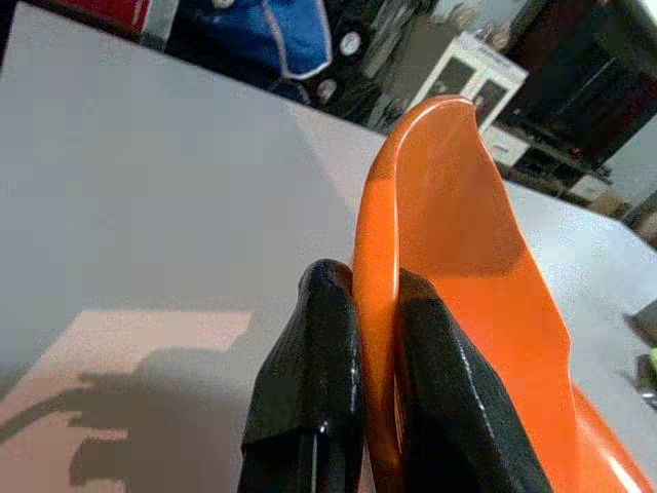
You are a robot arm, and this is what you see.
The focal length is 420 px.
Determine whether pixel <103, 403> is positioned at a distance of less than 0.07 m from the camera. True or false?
False

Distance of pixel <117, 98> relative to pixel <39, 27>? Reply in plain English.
About 0.113 m.

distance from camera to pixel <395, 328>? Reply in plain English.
I'd estimate 0.073 m.

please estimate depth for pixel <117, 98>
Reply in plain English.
I'd say 0.363 m.

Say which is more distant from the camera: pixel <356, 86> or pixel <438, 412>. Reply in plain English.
I think pixel <356, 86>.

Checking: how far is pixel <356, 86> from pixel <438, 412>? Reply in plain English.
Close to 0.997 m.

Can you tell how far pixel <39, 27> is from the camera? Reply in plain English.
Its depth is about 0.385 m.

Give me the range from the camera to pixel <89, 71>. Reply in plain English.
The depth is 0.374 m.

